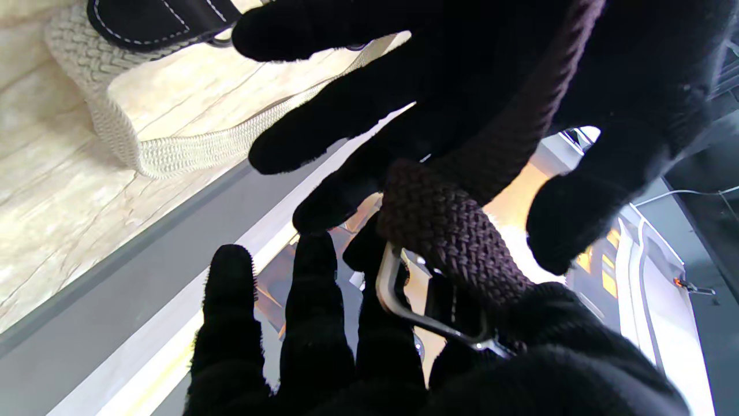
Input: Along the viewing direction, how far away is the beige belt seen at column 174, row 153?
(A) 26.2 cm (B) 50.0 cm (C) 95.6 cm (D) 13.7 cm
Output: A
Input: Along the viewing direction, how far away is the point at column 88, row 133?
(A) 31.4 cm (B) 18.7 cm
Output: B
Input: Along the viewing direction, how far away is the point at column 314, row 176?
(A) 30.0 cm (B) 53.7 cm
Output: B
